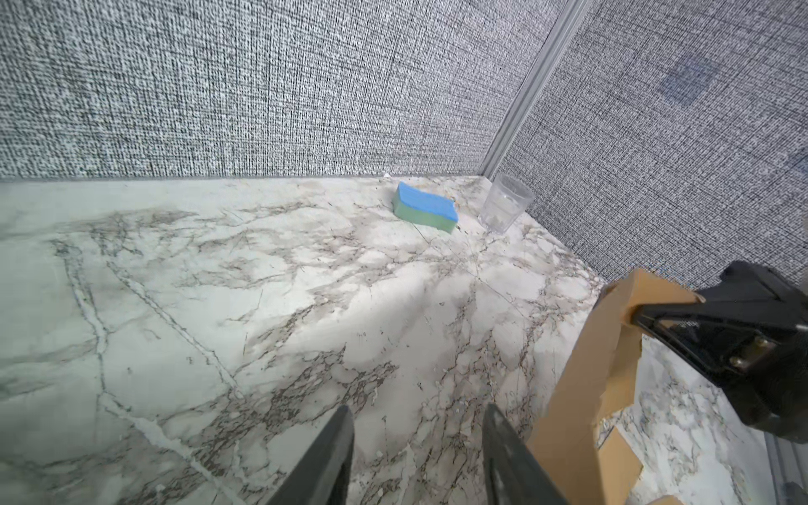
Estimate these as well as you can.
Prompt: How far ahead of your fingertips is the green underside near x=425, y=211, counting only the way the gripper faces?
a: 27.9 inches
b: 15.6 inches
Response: b

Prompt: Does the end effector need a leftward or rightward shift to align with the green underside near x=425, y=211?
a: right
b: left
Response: a

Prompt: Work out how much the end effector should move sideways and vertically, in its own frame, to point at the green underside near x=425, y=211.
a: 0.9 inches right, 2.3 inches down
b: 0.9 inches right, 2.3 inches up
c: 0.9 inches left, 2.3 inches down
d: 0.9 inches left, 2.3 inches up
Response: a

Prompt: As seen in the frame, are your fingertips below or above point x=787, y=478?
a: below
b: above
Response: b

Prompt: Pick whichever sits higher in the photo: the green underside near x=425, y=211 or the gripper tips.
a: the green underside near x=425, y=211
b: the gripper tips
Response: a

